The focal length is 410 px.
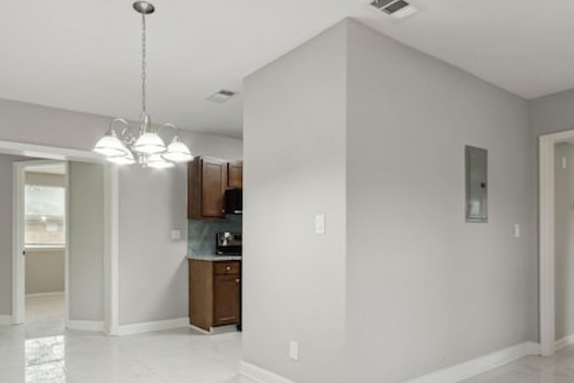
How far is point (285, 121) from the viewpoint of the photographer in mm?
3238

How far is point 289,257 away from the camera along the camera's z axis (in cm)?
307

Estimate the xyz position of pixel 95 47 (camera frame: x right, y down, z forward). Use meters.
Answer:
(-1.48, -1.10, 3.12)

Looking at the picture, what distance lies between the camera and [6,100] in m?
4.16

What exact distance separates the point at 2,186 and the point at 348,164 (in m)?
5.14

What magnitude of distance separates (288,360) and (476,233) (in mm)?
2012

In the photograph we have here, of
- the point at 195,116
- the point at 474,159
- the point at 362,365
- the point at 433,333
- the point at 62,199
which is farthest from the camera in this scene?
the point at 62,199

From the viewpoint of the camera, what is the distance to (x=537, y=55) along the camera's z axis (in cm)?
358

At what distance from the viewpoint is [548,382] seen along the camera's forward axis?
3450mm

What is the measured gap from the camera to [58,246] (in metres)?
8.03

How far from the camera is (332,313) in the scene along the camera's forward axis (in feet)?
8.85

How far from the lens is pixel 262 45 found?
10.4 feet

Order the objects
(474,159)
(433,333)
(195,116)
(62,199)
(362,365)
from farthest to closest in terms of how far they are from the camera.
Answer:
(62,199) → (195,116) → (474,159) → (433,333) → (362,365)

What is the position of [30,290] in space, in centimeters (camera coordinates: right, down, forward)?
(-512, 198, 755)

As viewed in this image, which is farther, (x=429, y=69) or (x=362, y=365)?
(x=429, y=69)

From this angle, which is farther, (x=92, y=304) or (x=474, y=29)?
(x=92, y=304)

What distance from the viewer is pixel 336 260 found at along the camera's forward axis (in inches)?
106

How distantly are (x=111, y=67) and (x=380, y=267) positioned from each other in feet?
9.02

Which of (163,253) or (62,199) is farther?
(62,199)

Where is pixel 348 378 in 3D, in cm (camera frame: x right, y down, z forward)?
(39, 122, 259)

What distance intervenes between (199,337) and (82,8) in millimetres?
3578

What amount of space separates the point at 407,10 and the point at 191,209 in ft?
11.8

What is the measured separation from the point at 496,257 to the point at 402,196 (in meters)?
1.54
